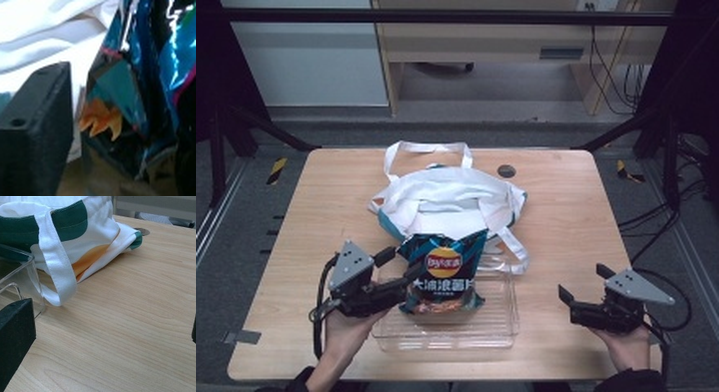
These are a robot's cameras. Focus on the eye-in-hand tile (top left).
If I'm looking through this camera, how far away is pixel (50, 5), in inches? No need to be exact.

15

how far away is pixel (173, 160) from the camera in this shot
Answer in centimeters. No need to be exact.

11

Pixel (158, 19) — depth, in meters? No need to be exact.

0.11

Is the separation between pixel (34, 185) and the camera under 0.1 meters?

yes

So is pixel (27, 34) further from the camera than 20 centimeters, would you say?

yes

